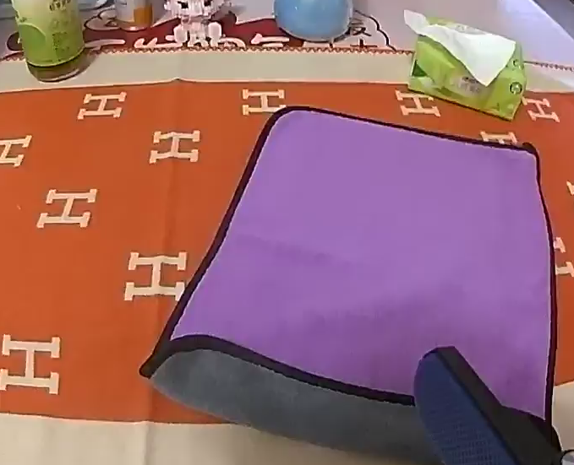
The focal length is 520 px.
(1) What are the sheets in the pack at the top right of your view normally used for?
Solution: Wiping hands, faces or small spills
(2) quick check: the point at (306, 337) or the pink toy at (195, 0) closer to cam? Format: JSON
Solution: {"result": "point at (306, 337)"}
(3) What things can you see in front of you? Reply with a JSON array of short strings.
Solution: ["purple and grey cloth with dark edging", "orange and cream patterned cloth", "green tissue pack", "green container", "small pale pink figure", "blue rounded object", "dark blue gripper finger"]
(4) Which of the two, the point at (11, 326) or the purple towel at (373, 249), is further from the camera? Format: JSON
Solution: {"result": "purple towel at (373, 249)"}
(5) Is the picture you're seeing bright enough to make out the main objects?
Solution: Yes, the scene is well lit and the main objects are easy to make out, though fine detail is a little soft.
